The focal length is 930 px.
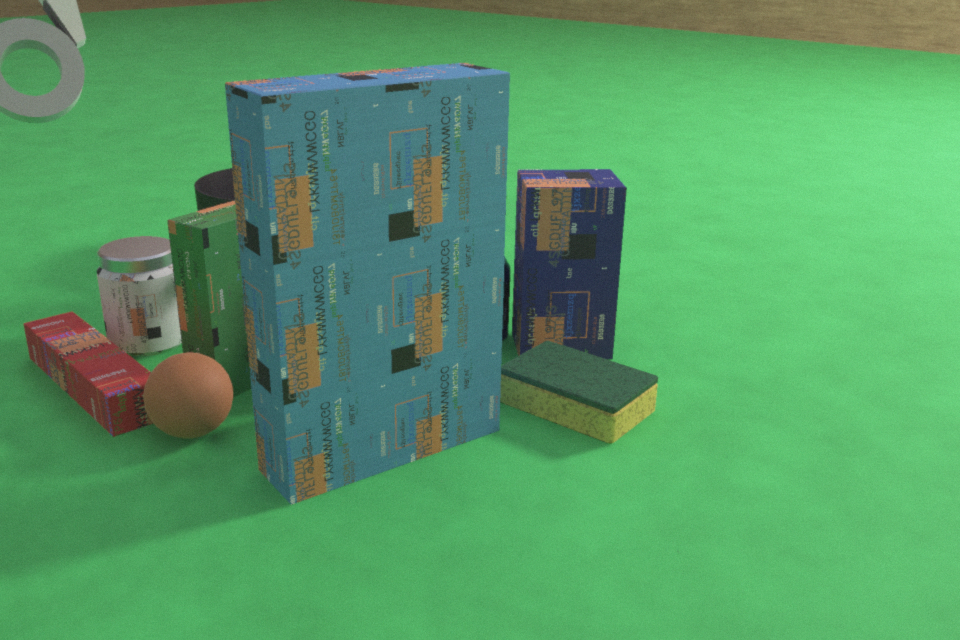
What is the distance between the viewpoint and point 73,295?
100.2 cm

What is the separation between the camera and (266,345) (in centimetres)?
62.1

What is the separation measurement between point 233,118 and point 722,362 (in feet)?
1.679

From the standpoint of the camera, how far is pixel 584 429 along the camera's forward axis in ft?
2.442

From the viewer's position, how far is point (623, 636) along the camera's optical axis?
537 millimetres

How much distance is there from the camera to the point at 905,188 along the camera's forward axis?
1.483 m

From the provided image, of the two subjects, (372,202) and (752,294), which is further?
(752,294)

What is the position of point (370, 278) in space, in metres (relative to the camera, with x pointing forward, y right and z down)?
(0.627, -0.074, -0.028)

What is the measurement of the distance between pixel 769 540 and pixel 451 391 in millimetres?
249

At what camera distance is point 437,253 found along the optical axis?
65.4 centimetres

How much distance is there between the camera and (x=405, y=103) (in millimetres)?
598

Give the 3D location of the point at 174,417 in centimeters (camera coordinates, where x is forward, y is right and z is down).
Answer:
(69.7, -22.9, 7.3)

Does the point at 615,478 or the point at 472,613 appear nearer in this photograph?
the point at 472,613

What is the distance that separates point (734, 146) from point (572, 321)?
1.022 metres

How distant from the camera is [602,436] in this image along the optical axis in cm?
73.5

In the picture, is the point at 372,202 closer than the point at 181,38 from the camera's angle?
Yes

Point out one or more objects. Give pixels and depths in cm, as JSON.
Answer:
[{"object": "sponge", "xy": [578, 390], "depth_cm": 74.6}, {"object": "jar", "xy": [139, 295], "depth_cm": 83.8}]

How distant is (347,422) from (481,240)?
162 mm
